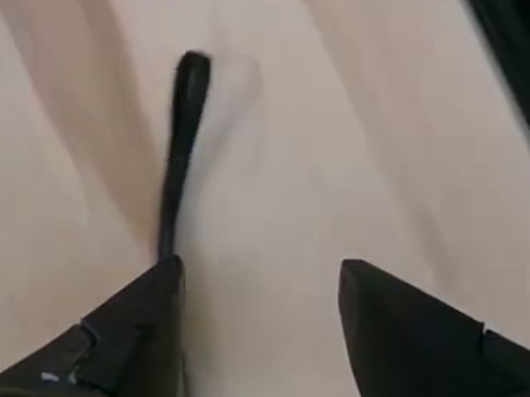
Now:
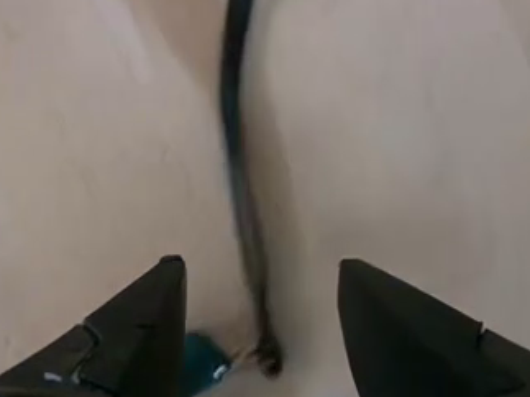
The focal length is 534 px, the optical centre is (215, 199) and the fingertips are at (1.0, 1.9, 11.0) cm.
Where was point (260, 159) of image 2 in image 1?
[190, 300]
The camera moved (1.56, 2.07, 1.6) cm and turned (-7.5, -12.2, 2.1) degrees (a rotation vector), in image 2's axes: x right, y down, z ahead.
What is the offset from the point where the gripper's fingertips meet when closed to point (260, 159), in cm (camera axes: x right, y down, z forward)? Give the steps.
Match in image 1: (190, 300)
Lens distortion: small
Corrected for the turn = (190, 300) rotated by (7.5, 12.2, -2.1) degrees = (307, 228)
Shift in y = 228 - 159 = 69 px
Pixels from centre = 228 - 199 = 29 px
Depth = (focal length · move down - pixels from centre · move ahead) / shift = (534 · 2.07 - 29 · 1.6) / 69 = (1105.38 - 46.4) / 69 = 1058.98 / 69 = 15.3 cm
Right of the camera = (x - centre x) · depth / focal length = (260 - 215) · 15.3 / 534 = 1.3 cm
Down from the camera = (y - centre y) · depth / focal length = (159 - 199) · 15.3 / 534 = -1.1 cm
From the fingertips = (right, down, depth) - fingertips = (1.3, -1.1, 15.3) - (1.0, 1.9, 11.0) = (0.3, -3.0, 4.3) cm
Is that point where the fingertips would close? no
